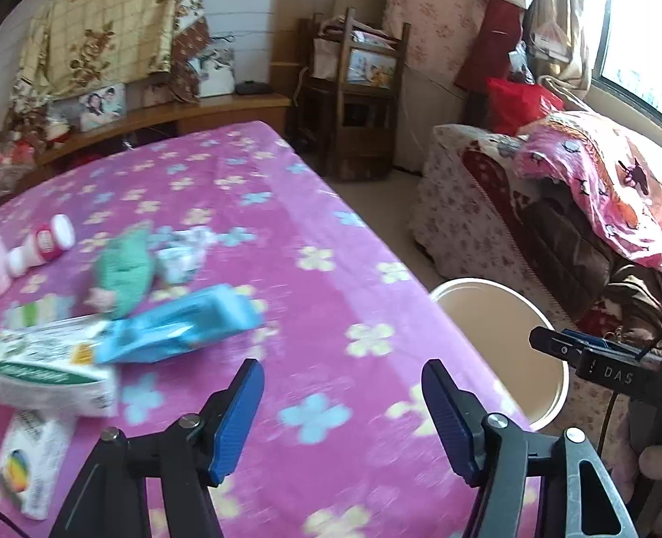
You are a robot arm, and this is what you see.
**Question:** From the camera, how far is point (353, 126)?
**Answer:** Depth: 140 cm.

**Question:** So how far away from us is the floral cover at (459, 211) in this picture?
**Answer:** Somewhere near 81 cm.

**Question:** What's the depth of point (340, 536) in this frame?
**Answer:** It's about 12 cm away.

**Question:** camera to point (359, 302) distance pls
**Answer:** I'd say 26 cm.

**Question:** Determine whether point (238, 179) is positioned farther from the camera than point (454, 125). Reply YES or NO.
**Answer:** NO

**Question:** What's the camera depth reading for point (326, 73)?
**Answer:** The camera is 122 cm from point (326, 73).

